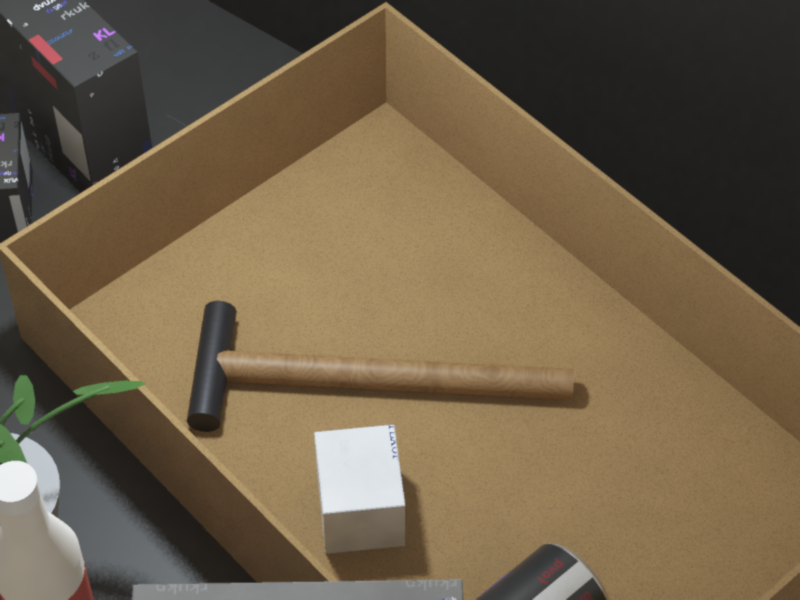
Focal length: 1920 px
**Question:** i need the depth for the spot at pixel [173, 404]
(a) 1.5 m
(b) 7.1 m
(c) 4.3 m
(d) 2.6 m
**Answer:** a

**Question:** Let me check the distance from the spot at pixel [126, 435] to the box at pixel [360, 489].
(a) 0.2 m
(b) 0.4 m
(c) 0.1 m
**Answer:** a

**Question:** How far does the spot at pixel [431, 517] lie from the point of view of this shot?
(a) 4.5 m
(b) 2.6 m
(c) 1.5 m
**Answer:** c

**Question:** depth of the hammer at pixel [347, 372]
(a) 1.5 m
(b) 0.7 m
**Answer:** a

**Question:** How far is the box at pixel [360, 489] from where the picture was taken?
(a) 2.6 m
(b) 1.4 m
**Answer:** b

**Question:** How far off is the spot at pixel [768, 471] from whoever took this picture?
(a) 2.9 m
(b) 1.5 m
**Answer:** b

